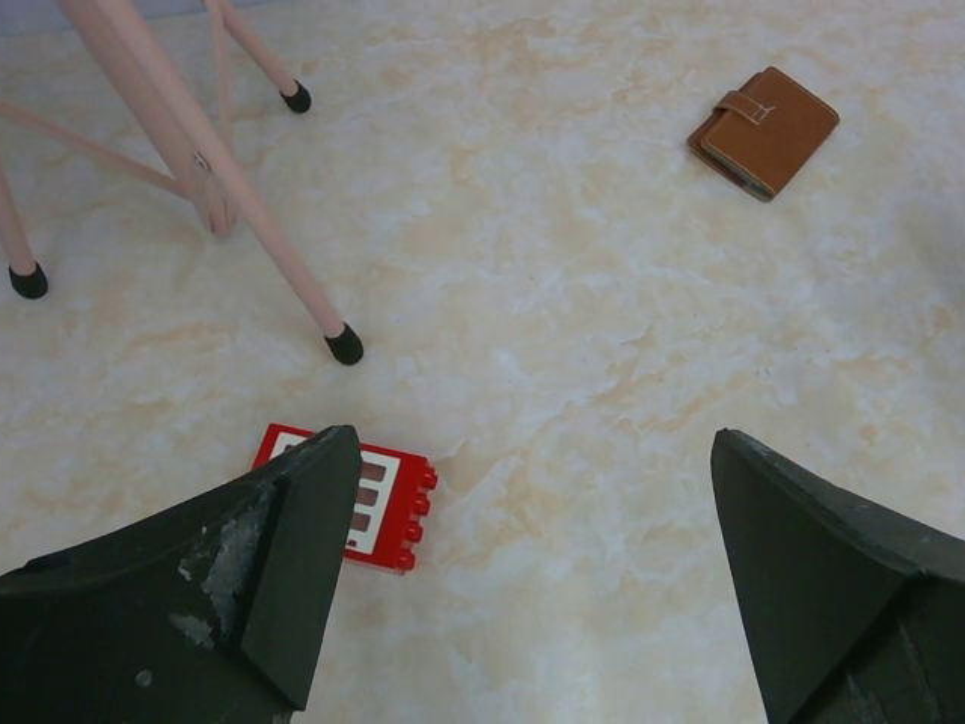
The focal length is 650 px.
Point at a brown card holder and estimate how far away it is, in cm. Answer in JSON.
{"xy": [771, 124], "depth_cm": 50.2}
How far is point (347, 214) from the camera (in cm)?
48.4
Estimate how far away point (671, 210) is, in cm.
49.1
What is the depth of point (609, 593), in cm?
37.5
